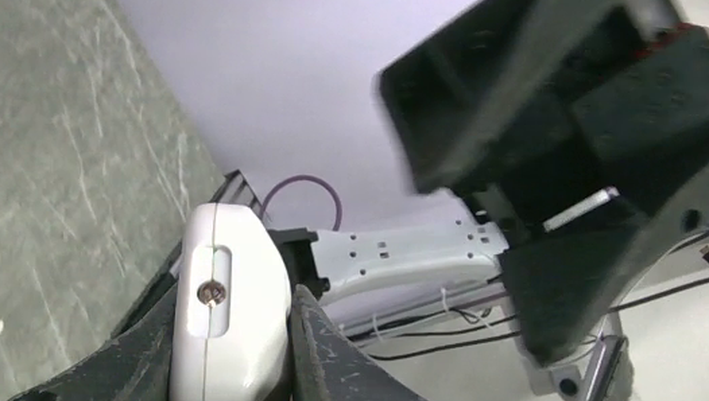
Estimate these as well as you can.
Of the two, the remote control at 224,330 and the surface at 646,42, the farther is the surface at 646,42.
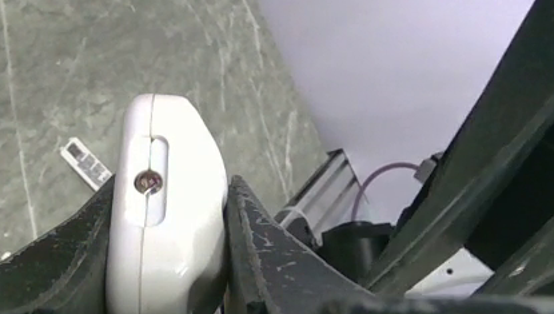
Of the two, the surface at 445,31 and the surface at 158,243, the farther is the surface at 445,31.
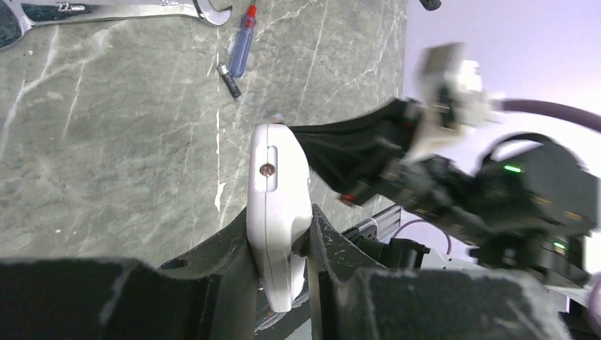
Of the two, the remote control at 278,205 and the surface at 550,62, the farther is the surface at 550,62.
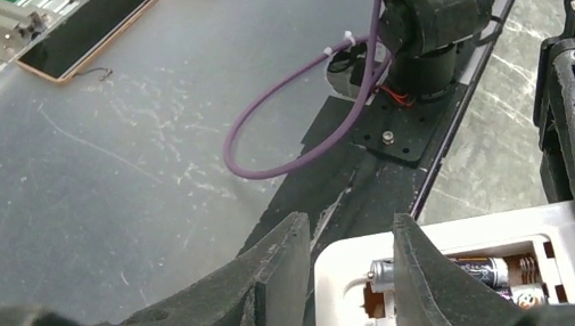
Of the two, the surface at 310,113 and the surface at 268,245, the farther is the surface at 310,113.
